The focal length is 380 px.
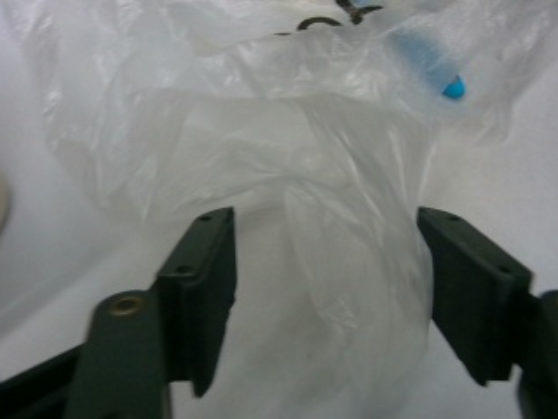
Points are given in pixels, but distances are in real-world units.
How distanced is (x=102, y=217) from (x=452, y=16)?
21.5cm

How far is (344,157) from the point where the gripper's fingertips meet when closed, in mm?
48

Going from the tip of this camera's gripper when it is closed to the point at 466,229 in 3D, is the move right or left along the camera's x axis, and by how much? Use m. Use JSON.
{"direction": "right", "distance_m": 0.030}

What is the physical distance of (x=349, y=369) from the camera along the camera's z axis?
124 mm

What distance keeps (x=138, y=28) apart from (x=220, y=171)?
0.350ft

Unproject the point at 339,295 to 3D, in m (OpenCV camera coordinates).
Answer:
(0.021, 0.030, 0.131)

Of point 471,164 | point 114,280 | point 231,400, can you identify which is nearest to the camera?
point 231,400

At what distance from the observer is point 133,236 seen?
160 mm

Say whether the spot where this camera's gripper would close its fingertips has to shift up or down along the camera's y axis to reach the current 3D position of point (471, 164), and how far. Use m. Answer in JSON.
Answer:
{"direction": "up", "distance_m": 0.029}

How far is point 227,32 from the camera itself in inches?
8.38

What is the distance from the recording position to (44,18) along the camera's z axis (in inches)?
8.60

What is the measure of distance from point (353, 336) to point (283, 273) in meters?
0.037

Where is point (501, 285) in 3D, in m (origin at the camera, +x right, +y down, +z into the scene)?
(0.041, 0.014, 0.068)

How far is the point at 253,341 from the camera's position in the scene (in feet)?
0.457

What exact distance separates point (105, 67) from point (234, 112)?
0.078 meters

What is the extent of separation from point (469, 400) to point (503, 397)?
1.2cm

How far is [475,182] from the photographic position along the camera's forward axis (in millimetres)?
169

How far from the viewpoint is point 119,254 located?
157 millimetres

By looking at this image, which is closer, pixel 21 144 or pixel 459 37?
pixel 21 144

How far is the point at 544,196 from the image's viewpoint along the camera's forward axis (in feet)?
0.543

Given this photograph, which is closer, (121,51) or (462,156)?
(462,156)

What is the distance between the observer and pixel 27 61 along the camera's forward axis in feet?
0.687

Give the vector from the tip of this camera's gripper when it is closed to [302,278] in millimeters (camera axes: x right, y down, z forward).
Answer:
(-5, 19, 33)

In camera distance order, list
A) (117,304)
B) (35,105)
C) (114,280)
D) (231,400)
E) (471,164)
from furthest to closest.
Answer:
(35,105) → (471,164) → (114,280) → (231,400) → (117,304)

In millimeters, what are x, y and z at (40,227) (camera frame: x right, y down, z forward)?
(-100, 8, 163)

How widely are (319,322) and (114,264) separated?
85mm
